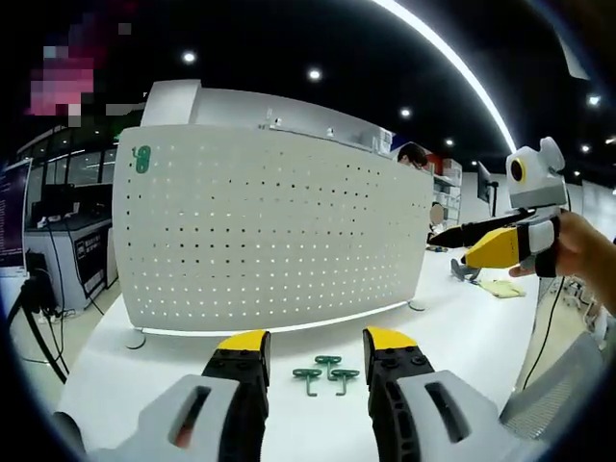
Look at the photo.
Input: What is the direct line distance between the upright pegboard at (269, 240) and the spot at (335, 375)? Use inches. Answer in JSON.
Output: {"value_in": 9.7}
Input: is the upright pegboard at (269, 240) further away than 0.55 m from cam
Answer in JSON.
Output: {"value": false}
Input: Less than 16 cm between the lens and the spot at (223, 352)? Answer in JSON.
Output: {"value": true}
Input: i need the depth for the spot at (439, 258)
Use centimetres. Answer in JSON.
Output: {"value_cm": 110.0}
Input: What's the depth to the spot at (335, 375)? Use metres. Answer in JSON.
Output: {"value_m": 0.261}
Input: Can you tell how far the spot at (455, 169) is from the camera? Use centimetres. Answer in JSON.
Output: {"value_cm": 392.9}
